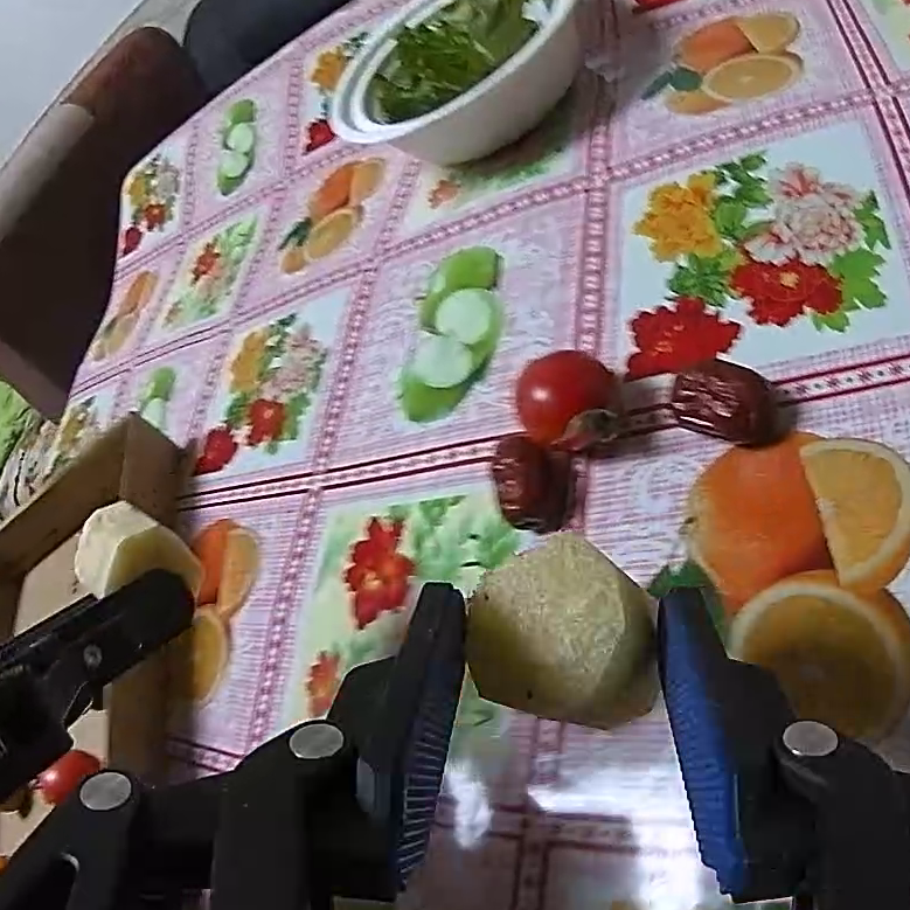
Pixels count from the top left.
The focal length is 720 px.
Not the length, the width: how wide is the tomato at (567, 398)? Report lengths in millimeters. 32
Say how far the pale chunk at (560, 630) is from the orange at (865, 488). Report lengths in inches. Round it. 4
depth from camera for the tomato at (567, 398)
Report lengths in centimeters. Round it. 21
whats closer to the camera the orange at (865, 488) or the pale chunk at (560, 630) pale chunk
